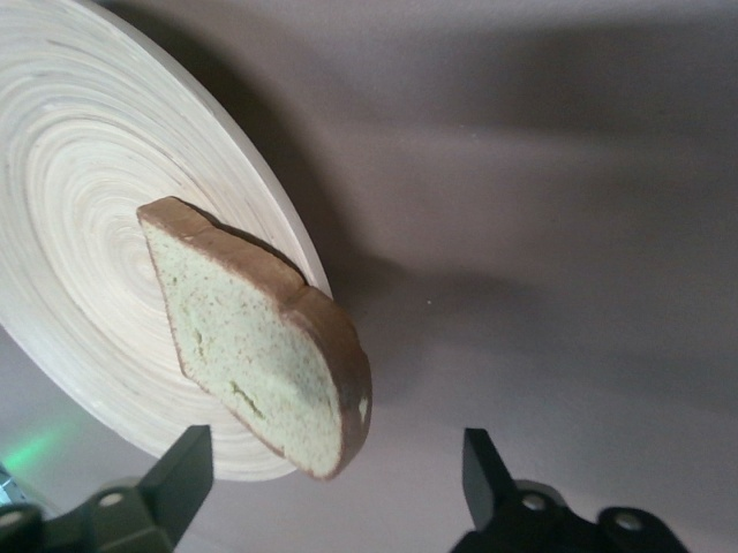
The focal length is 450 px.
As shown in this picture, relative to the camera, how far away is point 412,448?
27.8cm

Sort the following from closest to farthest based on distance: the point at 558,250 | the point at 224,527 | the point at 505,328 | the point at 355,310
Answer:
the point at 558,250 < the point at 505,328 < the point at 355,310 < the point at 224,527

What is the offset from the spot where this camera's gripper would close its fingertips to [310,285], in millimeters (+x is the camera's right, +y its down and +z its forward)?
(-14, -57, 21)

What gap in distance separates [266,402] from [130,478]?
38.7 centimetres

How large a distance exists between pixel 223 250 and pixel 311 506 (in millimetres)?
259

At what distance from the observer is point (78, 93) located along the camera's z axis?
0.704ft

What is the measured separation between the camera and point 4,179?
0.28 metres

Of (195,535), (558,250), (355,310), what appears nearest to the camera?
(558,250)

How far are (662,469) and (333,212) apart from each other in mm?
202

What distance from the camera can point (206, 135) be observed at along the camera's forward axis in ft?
0.58

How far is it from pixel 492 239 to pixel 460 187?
27 mm

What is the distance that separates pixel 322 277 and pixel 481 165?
0.258ft

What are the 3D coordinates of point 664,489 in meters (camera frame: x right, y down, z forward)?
(0.145, 0.105, 0.219)

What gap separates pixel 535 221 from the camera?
181 mm

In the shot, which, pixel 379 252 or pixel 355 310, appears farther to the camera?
pixel 355 310

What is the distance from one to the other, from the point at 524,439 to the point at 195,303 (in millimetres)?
187

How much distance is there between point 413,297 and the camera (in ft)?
0.73

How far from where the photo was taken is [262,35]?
188 millimetres

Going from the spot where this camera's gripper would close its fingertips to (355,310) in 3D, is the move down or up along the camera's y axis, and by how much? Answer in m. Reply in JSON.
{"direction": "up", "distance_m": 0.042}

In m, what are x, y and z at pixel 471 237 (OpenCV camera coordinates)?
(0.043, -0.018, 0.196)

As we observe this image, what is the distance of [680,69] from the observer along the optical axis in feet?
0.46

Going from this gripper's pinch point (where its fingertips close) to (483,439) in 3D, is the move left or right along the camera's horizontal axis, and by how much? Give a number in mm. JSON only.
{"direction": "right", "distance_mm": 46}

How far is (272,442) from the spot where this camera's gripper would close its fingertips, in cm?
8.3

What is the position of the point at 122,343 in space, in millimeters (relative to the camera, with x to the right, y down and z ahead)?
(-184, 48, 327)

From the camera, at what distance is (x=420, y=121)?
180mm

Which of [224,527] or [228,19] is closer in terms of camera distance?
[228,19]

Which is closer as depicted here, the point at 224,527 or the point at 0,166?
the point at 0,166
